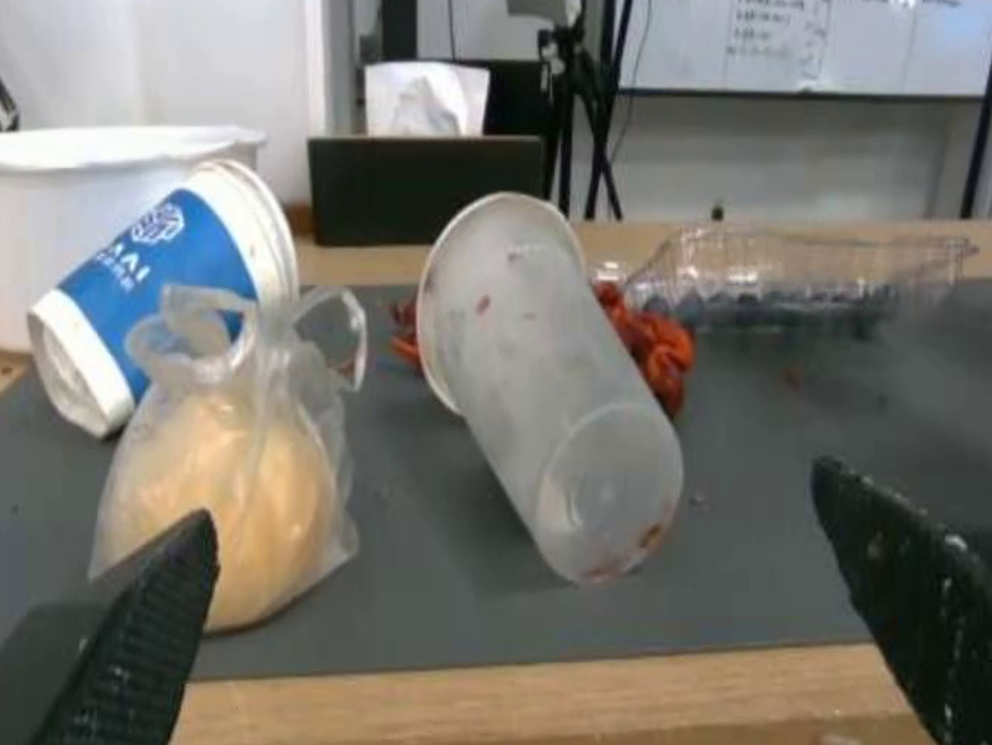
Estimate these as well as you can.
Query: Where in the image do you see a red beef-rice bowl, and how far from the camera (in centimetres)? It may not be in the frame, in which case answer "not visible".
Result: not visible
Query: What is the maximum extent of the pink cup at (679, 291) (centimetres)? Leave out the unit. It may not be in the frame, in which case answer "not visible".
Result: not visible
